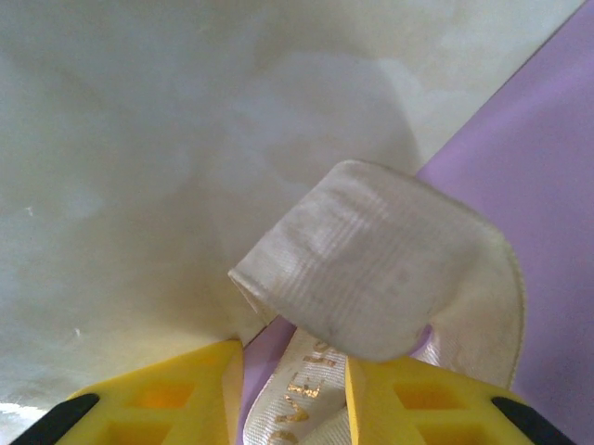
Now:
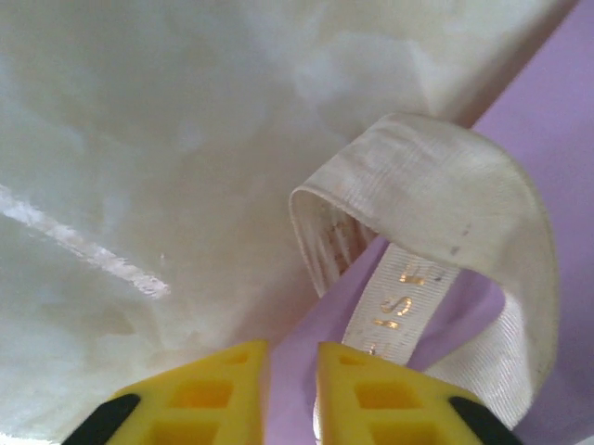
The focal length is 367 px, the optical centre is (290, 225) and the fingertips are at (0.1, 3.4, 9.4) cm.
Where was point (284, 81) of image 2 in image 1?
[214, 121]
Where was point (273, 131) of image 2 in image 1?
[204, 185]
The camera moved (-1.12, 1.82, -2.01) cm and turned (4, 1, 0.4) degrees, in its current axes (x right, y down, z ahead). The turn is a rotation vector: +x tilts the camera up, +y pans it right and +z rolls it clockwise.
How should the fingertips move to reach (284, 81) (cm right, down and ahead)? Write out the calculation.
Match in image 1: (214, 121)
Lens distortion: small
Without the rotation = (214, 121) rotated by (-4, -1, -0.4) degrees = (208, 148)
Parallax in x = 208 - 284 = -76 px
Pixels from centre = 208 - 290 = -82 px
Depth = (focal length · move right - pixels from centre · move ahead) / parallax = (367 · (-1.12) - (-82) · (-2.01)) / (-76) = (-411.04 - 164.82) / (-76) = -575.86 / (-76) = 7.6 cm
Right of the camera = (x - centre x) · depth / focal length = (284 - 290) · 7.6 / 367 = -0.1 cm
Down from the camera = (y - centre y) · depth / focal length = (81 - 225) · 7.6 / 367 = -3.0 cm
From the fingertips = (right, down, depth) - fingertips = (-0.1, -3.0, 7.6) - (0.1, 3.4, 9.4) = (-0.2, -6.4, -1.8) cm
Between the fingers? no
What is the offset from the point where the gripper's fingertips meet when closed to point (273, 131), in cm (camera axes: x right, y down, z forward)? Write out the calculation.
Match in image 1: (204, 185)
Lens distortion: small
Without the rotation = (204, 185) rotated by (-4, -1, -0.4) degrees = (197, 211)
Parallax in y = 211 - 131 = 80 px
Pixels from centre = 211 - 225 = -14 px
Depth = (focal length · move down - pixels from centre · move ahead) / parallax = (367 · 1.82 - (-14) · (-2.01)) / 80 = (667.94 - 28.14) / 80 = 639.8 / 80 = 8.0 cm
Right of the camera = (x - centre x) · depth / focal length = (273 - 290) · 8.0 / 367 = -0.4 cm
Down from the camera = (y - centre y) · depth / focal length = (131 - 225) · 8.0 / 367 = -2.0 cm
From the fingertips = (right, down, depth) - fingertips = (-0.4, -2.0, 8.0) - (0.1, 3.4, 9.4) = (-0.5, -5.4, -1.4) cm
Between the fingers? no
